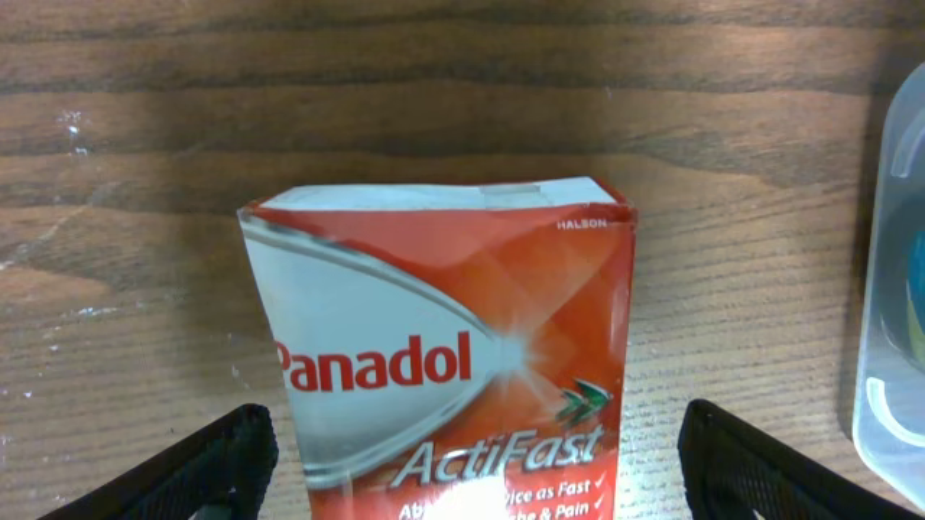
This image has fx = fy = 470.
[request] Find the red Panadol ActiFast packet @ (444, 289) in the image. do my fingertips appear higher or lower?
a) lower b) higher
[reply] a) lower
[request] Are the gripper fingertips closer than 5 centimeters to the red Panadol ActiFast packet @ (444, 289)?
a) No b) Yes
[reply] b) Yes
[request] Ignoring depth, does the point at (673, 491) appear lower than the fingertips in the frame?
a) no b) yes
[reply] b) yes
